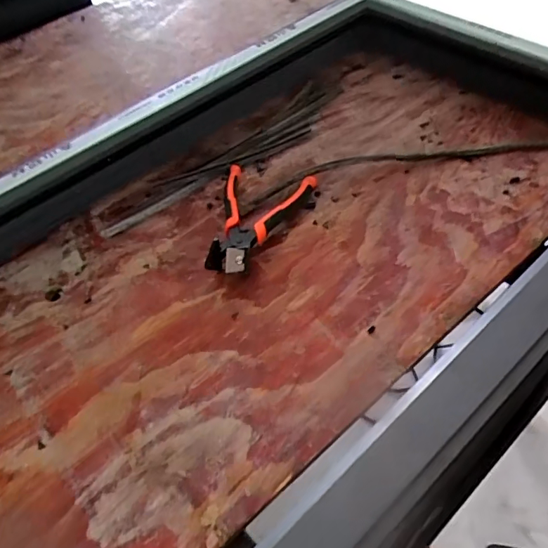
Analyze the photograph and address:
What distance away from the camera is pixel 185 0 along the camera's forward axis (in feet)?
2.943

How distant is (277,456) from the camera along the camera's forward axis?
373mm

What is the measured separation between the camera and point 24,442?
1.310 ft

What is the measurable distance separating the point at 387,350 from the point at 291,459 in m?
0.127

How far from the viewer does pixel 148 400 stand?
1.351 feet

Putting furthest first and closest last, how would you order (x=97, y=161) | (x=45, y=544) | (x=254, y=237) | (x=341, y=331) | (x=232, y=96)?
(x=232, y=96) → (x=97, y=161) → (x=254, y=237) → (x=341, y=331) → (x=45, y=544)

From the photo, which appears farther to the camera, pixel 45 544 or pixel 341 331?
pixel 341 331

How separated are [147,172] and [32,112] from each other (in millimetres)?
261

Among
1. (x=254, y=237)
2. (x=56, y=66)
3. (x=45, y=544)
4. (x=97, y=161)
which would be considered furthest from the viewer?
(x=56, y=66)

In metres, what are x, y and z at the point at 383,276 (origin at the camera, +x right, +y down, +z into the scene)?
(0.110, 0.002, 0.470)

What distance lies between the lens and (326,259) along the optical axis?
0.492 m

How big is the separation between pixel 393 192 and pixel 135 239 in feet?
0.986

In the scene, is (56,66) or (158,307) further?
(56,66)

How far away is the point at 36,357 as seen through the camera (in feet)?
1.473

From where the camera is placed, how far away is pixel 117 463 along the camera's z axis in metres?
0.381

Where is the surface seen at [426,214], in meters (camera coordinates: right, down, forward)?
(0.169, -0.066, 0.519)

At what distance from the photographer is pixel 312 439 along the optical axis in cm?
37.8

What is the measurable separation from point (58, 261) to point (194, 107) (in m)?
0.246

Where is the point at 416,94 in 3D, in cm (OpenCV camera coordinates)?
(20.3, -25.7, 67.1)

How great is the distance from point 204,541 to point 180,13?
0.848 m

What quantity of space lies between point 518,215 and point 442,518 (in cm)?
32.8

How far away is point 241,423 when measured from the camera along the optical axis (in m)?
0.391

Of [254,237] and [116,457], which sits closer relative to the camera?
[116,457]
